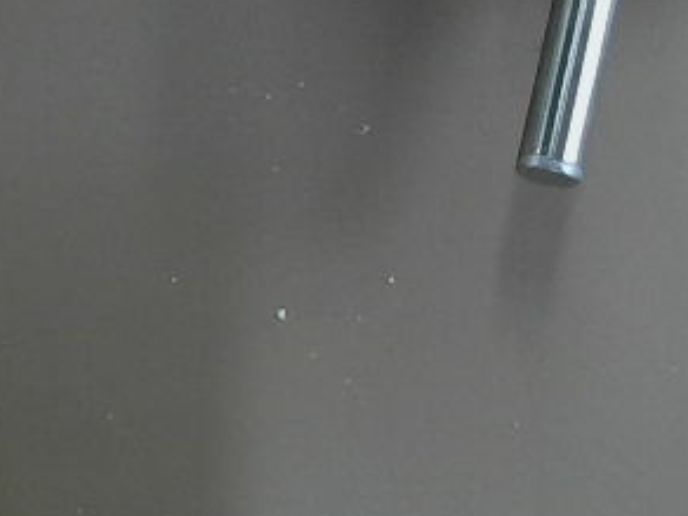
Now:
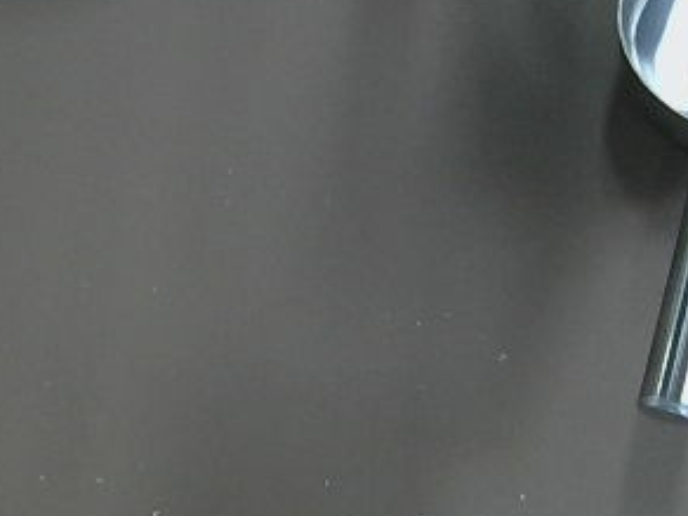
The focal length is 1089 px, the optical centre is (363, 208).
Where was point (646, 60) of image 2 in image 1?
out of view
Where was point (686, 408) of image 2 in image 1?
[570, 167]
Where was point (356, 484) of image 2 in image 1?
[208, 278]
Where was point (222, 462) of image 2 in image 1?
[52, 265]
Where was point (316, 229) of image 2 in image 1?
out of view
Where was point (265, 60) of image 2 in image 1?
out of view
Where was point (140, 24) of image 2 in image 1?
out of view
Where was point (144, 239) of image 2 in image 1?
out of view
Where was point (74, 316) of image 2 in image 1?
out of view
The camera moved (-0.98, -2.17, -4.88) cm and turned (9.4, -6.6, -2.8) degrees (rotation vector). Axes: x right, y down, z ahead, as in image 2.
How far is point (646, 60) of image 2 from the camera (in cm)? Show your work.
Same point in image 1: out of view, so can't triangulate
Depth by eye ≈ 38.2 cm
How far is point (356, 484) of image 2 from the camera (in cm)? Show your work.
Same point in image 1: (208, 278)
Lens distortion: small
Without the rotation = (208, 278) rotated by (-9.4, 6.6, 2.8) degrees = (325, 455)
Shift in x = 325 − 356 = -31 px
Pixels from centre = 325 − 363 = -38 px
Depth = (focal length × move right − pixels from centre × move ahead) ÷ shift = (1089 × (-0.98) − (-38) × (-4.88)) ÷ (-31) = (-1067.22 − 185.44) ÷ (-31) = -1252.66 ÷ (-31) = 40.4 cm
